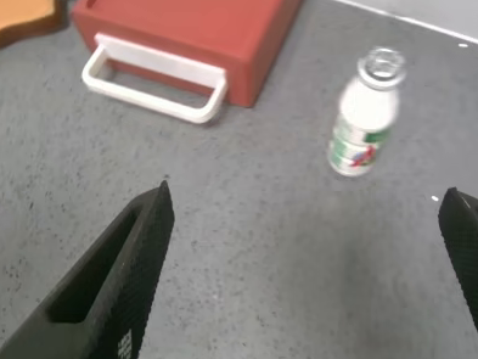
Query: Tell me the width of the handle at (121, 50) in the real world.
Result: 60 mm.
